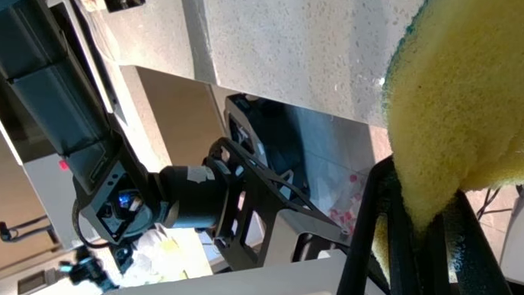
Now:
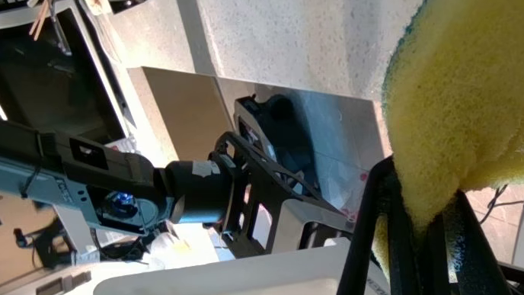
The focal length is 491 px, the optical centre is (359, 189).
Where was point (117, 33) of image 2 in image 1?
[111, 30]
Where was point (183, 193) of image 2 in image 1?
[178, 199]
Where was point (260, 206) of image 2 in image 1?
[254, 213]
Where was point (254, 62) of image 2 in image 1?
[255, 76]
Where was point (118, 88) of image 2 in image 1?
[110, 85]
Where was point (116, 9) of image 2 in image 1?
[111, 7]
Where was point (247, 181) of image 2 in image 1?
[241, 188]
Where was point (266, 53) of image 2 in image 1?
[267, 70]
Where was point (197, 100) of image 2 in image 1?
[189, 98]
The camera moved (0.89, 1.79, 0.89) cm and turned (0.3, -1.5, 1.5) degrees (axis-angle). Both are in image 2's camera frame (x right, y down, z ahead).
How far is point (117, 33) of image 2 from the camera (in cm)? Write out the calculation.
Same point in image 1: (111, 30)
Lens distortion: small
Corrected for the turn = (111, 30) rotated by (-0.3, 1.5, -1.5) degrees = (123, 41)
Shift in y = 41 - 33 = 8 px, too small to triangulate
Depth ≈ 108.8 cm
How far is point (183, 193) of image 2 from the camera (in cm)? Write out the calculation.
Same point in image 1: (178, 199)
Lens distortion: small
Corrected for the turn = (178, 199) rotated by (-0.3, 1.5, -1.5) degrees = (193, 206)
Shift in y = 206 - 193 = 13 px
Pixels from centre = 206 - 189 = 17 px
Depth = (focal length · move down - pixels from centre · move ahead) / shift = (491 · 1.79 - 17 · 0.89) / 13 = (878.89 - 15.13) / 13 = 863.76 / 13 = 66.4 cm
